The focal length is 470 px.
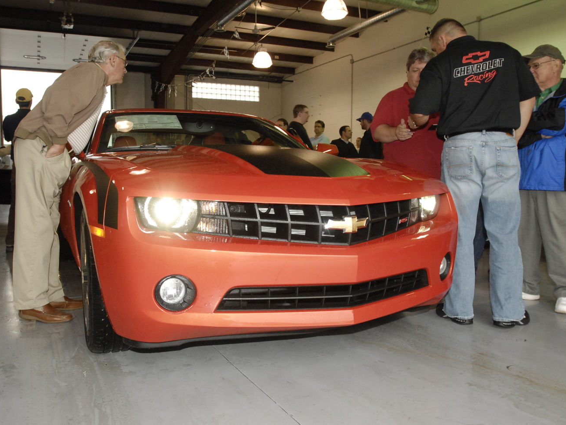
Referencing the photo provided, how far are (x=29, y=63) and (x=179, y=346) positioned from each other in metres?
15.9

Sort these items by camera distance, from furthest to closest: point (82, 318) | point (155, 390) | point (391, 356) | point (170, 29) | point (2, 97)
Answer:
point (2, 97)
point (170, 29)
point (82, 318)
point (391, 356)
point (155, 390)

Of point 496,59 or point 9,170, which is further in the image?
point 9,170

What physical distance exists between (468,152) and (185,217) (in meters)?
1.42

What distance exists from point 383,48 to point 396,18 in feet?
2.61

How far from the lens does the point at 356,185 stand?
187 cm

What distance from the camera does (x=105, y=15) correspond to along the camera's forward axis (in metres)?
12.2

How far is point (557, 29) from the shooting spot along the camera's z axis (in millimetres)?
7768

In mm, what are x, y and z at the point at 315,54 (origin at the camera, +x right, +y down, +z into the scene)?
(1060, -5205, 15696)

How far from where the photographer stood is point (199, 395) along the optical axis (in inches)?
64.2

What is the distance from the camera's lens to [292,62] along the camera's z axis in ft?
51.6

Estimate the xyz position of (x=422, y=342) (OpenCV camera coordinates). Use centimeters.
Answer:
(63, 59, 217)

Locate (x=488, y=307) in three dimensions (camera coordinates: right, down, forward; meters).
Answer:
(1.20, 0.55, 2.79)

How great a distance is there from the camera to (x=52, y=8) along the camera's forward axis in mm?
11373

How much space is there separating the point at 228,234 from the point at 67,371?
845 millimetres

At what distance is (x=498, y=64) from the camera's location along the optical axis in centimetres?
223

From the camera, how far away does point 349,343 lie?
7.01ft

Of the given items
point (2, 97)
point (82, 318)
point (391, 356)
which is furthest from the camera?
point (2, 97)

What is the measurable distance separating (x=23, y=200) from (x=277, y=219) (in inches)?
57.3

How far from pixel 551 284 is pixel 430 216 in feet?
6.03

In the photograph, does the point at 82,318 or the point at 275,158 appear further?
the point at 82,318

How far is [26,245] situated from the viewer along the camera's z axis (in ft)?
7.87

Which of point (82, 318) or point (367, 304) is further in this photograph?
point (82, 318)
